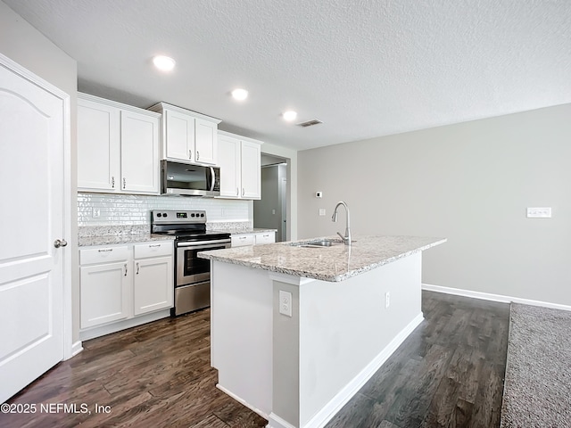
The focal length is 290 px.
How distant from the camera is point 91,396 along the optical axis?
5.83 feet

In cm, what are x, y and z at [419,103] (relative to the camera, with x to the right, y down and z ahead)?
(149, -122, 322)

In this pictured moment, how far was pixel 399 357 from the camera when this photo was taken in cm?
229

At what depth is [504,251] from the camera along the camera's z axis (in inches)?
144

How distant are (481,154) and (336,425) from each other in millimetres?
3706

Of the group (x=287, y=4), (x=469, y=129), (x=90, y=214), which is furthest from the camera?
(x=469, y=129)

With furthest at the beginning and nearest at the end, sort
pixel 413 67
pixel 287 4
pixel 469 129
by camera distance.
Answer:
pixel 469 129
pixel 413 67
pixel 287 4

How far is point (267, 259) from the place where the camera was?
159cm

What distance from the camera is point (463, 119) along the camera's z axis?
3.75m

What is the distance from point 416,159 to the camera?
4.32 m

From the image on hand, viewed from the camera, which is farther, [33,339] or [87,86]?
[87,86]

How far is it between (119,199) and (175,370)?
2.09m

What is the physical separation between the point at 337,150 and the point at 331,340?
13.3 ft

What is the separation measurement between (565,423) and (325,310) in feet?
4.66

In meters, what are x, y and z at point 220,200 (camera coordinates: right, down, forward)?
(-0.98, -0.21, 4.41)

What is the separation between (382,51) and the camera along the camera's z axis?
7.07 feet

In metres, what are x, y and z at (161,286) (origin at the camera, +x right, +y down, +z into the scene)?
(-1.29, 0.75, 3.01)

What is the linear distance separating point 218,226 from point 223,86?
2150 millimetres

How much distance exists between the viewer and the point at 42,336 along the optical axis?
6.54ft

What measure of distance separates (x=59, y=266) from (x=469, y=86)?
3.81 metres

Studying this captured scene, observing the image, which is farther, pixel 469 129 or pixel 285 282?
pixel 469 129

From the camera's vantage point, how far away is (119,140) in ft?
9.62
